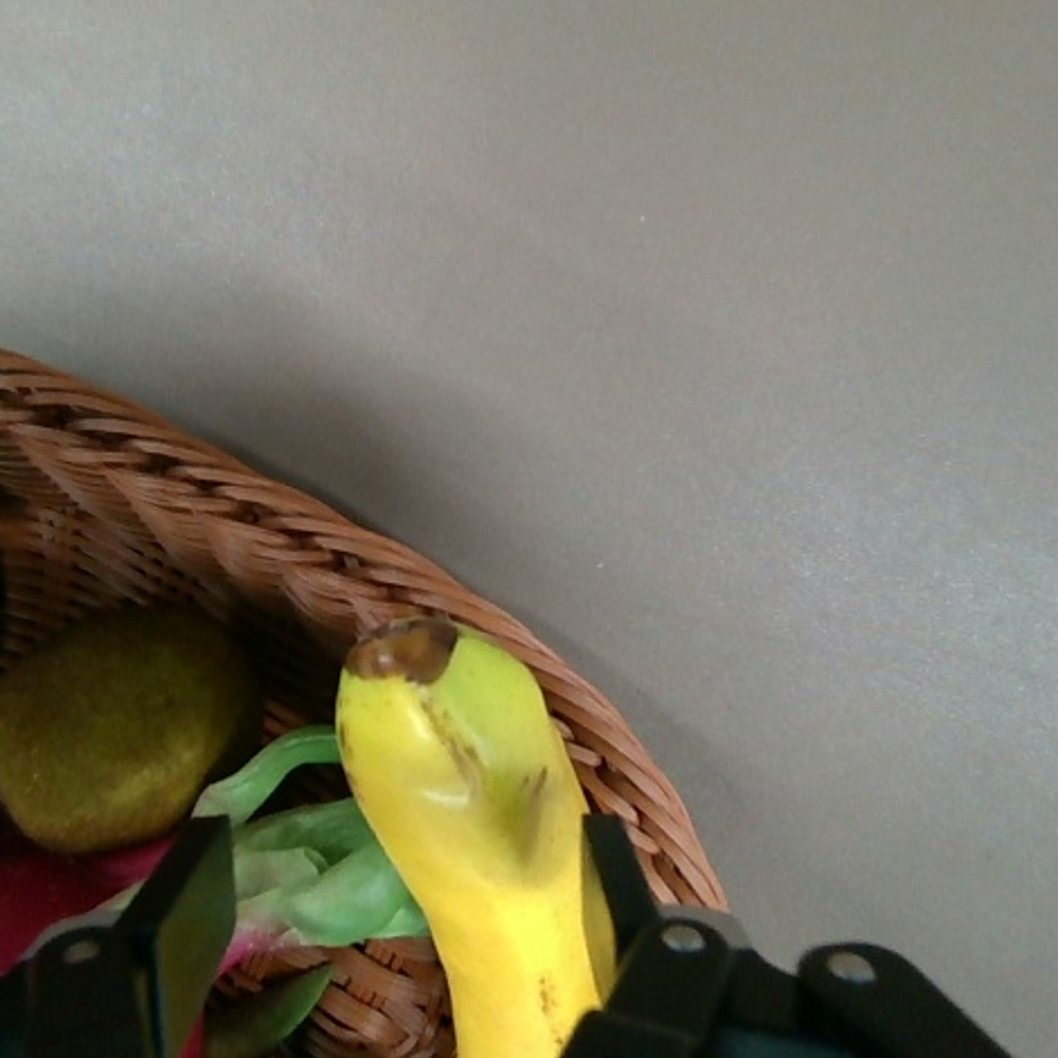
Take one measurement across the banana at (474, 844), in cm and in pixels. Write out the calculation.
Physical span ≈ 3.8 cm
Edges: (401, 873), (584, 801)
Apparent span = √((584 − 401)² + (873 − 801)²) = 197 px
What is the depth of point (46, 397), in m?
0.198
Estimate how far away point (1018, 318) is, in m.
0.232
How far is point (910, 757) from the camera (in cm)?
24.1
